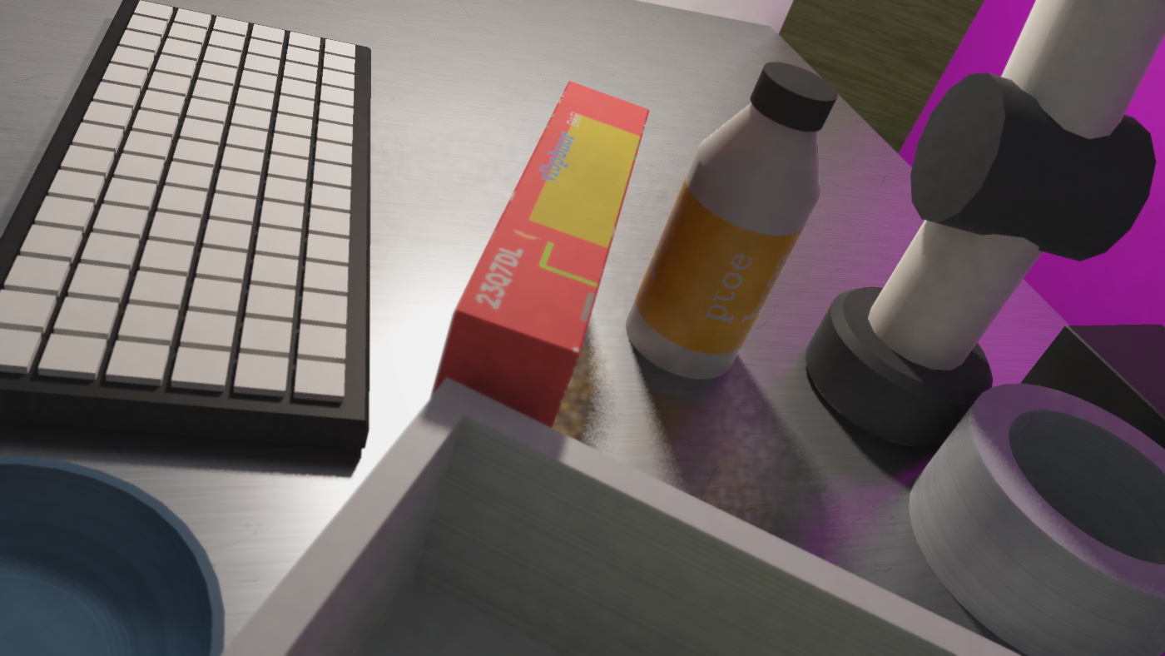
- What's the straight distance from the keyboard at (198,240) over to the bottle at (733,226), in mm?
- 207 mm
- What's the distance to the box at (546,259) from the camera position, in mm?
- 280 mm
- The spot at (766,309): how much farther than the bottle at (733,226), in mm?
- 109 mm
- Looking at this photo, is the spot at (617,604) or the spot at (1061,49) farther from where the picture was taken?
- the spot at (1061,49)
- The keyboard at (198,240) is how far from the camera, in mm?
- 363 mm
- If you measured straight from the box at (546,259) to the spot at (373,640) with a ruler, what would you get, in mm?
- 120 mm
